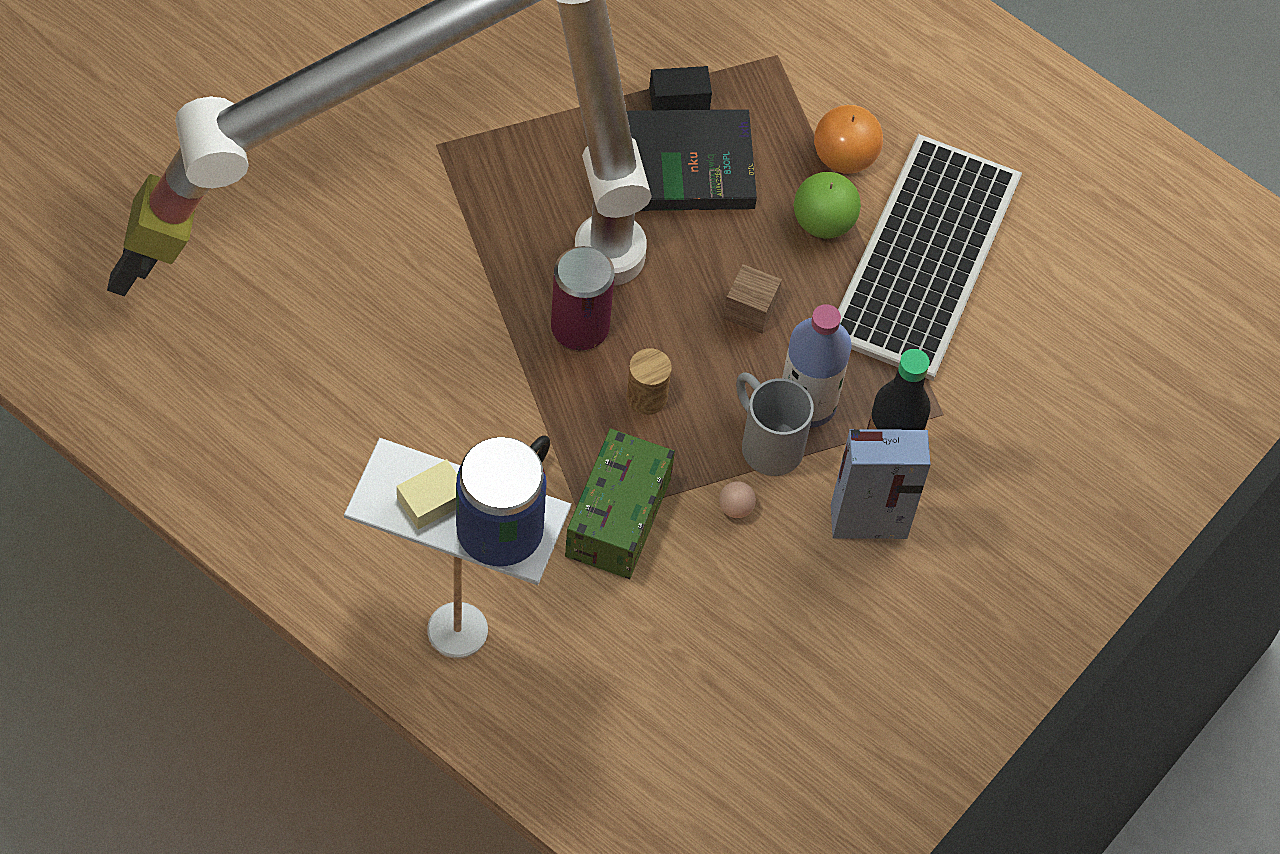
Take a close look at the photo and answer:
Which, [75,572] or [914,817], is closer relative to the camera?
[914,817]

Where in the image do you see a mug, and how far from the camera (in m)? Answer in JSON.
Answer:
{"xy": [774, 423], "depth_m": 3.149}

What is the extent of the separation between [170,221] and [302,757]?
1201 millimetres

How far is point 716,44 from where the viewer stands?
3399 millimetres

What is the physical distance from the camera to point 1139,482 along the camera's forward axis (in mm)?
3146

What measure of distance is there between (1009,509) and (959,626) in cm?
15.6

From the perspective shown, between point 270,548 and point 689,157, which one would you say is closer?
point 270,548

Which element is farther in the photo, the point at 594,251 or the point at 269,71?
the point at 269,71

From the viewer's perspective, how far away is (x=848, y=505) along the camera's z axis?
9.914ft

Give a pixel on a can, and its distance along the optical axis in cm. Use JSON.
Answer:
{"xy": [582, 298], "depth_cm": 308.1}

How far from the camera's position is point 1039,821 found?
2786 millimetres

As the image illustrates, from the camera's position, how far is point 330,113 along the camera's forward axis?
10.891 ft

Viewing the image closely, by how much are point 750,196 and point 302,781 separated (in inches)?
44.85

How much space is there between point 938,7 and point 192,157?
1059 millimetres

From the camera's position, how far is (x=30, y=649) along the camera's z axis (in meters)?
3.963

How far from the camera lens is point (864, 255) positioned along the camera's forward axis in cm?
324.9

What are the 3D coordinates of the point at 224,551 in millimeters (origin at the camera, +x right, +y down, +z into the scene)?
(-444, 133, 3042)

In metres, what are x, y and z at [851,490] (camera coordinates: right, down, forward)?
(0.222, 0.067, 2.991)

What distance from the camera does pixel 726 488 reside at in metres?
3.075
